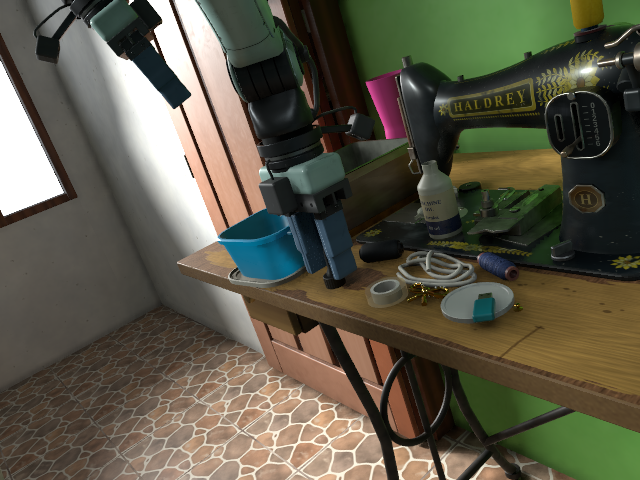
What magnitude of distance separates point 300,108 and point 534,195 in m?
0.281

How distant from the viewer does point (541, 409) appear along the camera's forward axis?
1182 millimetres

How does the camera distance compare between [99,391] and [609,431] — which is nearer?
[609,431]

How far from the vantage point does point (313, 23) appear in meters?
1.096

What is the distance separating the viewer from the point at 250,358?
2140mm

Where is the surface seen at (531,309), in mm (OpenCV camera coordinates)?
(179, 59, 466)

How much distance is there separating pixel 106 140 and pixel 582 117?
93.15 inches

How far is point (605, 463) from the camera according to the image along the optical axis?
110.8cm

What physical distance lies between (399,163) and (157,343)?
2.024m

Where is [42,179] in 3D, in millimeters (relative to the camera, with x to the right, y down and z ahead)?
(-1340, -292, 2655)

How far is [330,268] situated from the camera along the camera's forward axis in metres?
0.627

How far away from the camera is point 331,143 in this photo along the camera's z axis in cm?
117.5

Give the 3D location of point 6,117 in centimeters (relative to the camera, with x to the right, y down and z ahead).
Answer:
(-145.0, -56.7, 254.3)

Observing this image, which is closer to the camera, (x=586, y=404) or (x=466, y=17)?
(x=586, y=404)

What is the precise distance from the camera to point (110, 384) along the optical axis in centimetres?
230.3

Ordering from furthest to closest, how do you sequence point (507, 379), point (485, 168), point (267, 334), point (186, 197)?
point (186, 197), point (267, 334), point (485, 168), point (507, 379)

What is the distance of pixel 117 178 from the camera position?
8.574 ft

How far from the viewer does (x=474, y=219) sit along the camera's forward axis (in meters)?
0.675

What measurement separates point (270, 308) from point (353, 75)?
1.777ft

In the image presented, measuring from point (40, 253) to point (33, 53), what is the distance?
0.928 m

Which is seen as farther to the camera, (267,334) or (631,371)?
(267,334)

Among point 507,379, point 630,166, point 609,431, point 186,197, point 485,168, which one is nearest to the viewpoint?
point 507,379

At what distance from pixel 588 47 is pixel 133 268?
272.7cm
